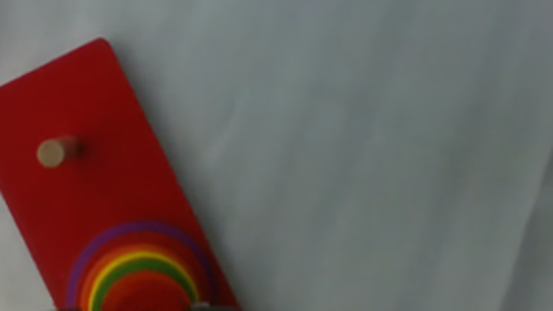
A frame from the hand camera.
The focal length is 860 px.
Q1. Are the camera and the red peg board near (77,177) separated by more than 0.48 m?
A1. Nope.

Q2. I'd like the distance from the camera to pixel (70,208). I need it in m. Tell me briefly.
A2. The camera is separated from pixel (70,208) by 0.306 m.

Q3. Checking: how far is pixel (446,283) from my camera right now in m? Tell me briefly.
A3. Pixel (446,283) has a depth from the camera of 0.343 m.

Q4. Distance from pixel (471,154) to the red peg board near (77,177) in m? Use a full sentence.
A4. The distance separating the red peg board near (77,177) and pixel (471,154) is roughly 0.149 m.

Q5. How far from the camera would you say pixel (400,89) is in m? Tell me briefly.
A5. The camera depth at pixel (400,89) is 0.339 m.

Q6. What distance separates pixel (446,283) from pixel (204,231) in m? Tell me briefly.
A6. Pixel (446,283) and pixel (204,231) sit about 0.093 m from each other.

Q7. distance camera pixel (2,283)
I need it in m. Tell me briefly.
A7. Pixel (2,283) lies at roughly 0.313 m from the camera.

Q8. Please report the distance between the lens and pixel (471,154). I need it in m. Tell me briefly.
A8. Pixel (471,154) has a depth from the camera of 0.344 m.

